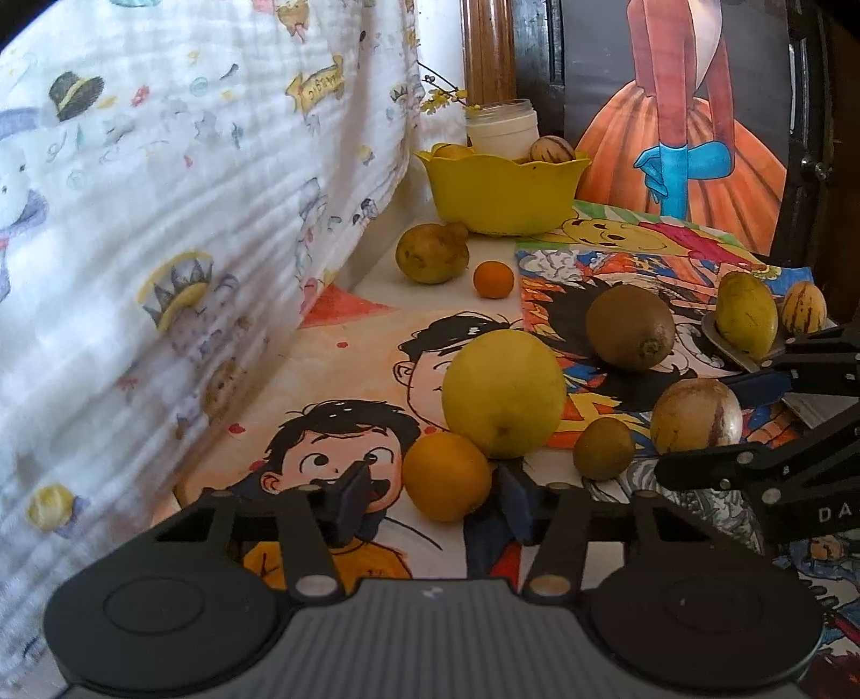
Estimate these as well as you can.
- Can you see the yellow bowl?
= Yes
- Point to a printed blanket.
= [162, 215]
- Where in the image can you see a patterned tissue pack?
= No patterned tissue pack in view
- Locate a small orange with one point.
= [446, 476]
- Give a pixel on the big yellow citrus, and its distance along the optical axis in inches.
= [503, 393], 6 inches
